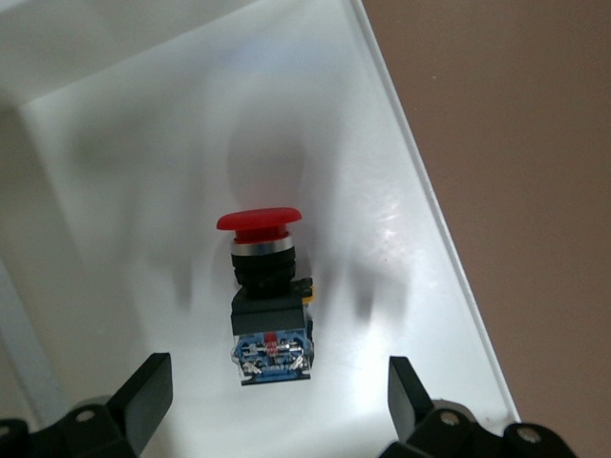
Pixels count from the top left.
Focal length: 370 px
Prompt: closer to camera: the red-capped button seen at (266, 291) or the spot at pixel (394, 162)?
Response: the red-capped button seen at (266, 291)

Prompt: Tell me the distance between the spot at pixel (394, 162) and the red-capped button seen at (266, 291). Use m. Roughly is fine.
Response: around 0.10 meters

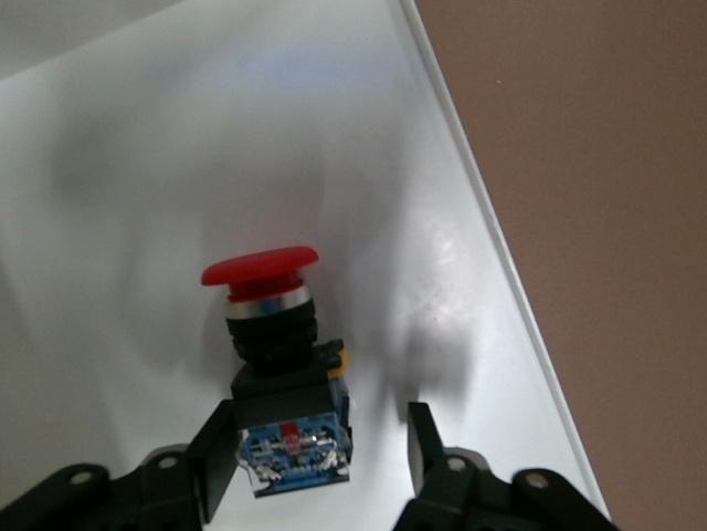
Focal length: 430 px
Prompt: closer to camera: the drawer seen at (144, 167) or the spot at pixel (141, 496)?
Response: the spot at pixel (141, 496)

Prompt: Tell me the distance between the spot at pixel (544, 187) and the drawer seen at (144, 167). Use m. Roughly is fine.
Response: around 0.18 meters

